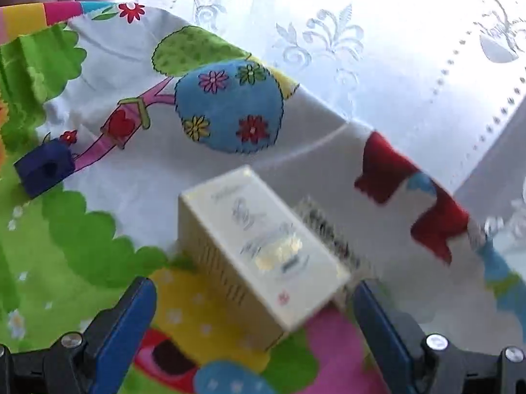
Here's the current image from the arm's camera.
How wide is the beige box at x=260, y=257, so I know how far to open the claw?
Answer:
2.5 in
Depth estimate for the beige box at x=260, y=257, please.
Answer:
5.8 in
